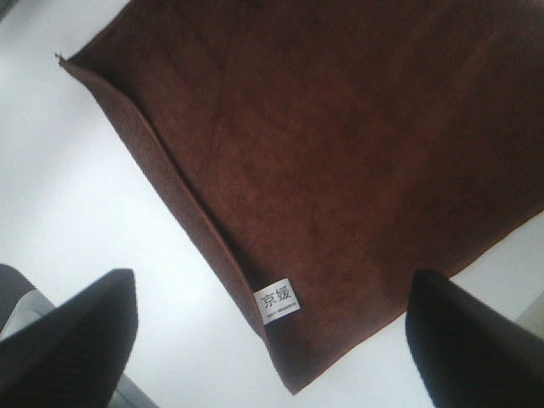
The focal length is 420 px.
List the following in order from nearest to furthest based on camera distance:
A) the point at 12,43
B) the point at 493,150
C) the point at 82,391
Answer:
the point at 82,391 < the point at 493,150 < the point at 12,43

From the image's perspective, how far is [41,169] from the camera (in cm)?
38.2

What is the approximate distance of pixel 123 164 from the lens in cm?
35.0

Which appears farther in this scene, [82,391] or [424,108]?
[424,108]

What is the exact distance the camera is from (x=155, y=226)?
34.4 centimetres

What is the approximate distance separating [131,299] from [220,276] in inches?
8.51

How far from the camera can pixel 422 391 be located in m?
0.29

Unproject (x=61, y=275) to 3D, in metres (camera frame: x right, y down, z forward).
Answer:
(-0.185, 0.076, 0.378)

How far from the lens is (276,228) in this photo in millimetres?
313

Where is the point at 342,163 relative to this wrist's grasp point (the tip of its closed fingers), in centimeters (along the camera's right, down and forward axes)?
(4.8, -4.9, 17.2)

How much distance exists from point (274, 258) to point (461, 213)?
132 millimetres

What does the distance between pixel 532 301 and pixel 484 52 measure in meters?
0.16

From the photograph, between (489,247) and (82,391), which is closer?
(82,391)

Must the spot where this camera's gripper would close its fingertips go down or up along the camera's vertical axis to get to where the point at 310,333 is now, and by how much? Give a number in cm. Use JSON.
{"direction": "down", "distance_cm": 7.2}

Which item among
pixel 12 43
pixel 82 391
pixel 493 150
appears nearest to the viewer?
pixel 82 391

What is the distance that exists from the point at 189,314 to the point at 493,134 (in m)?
0.25

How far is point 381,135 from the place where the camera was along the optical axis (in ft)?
0.92

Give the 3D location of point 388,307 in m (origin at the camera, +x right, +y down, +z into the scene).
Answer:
(0.078, 0.080, 0.289)

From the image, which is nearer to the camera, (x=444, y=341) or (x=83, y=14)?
(x=444, y=341)

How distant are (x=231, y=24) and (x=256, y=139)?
0.09m

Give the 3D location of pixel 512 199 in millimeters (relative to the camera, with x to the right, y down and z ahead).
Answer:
(151, 6, 268)

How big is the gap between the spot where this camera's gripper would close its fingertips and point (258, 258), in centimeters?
19.9

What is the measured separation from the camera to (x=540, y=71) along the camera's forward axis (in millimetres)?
260

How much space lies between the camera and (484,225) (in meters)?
0.27

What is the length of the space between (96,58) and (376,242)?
26.1cm

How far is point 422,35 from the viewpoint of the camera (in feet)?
0.90

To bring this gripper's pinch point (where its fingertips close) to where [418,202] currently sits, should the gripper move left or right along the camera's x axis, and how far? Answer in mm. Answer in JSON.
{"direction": "right", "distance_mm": 94}
